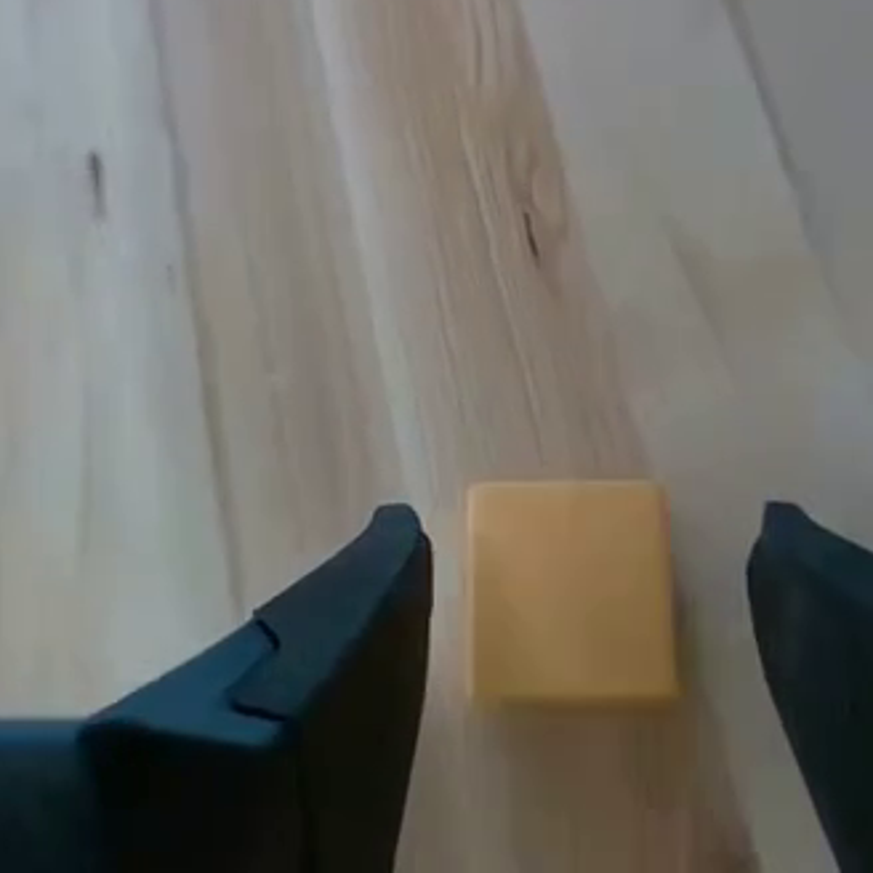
alignment move for the orange block located at 568,570?
Answer: left 0.2 cm, down 0.9 cm
how much further does the gripper need to advance to be level with the orange block located at 568,570
[A] 2.1 cm [B] 4.2 cm [C] 1.1 cm
Answer: C
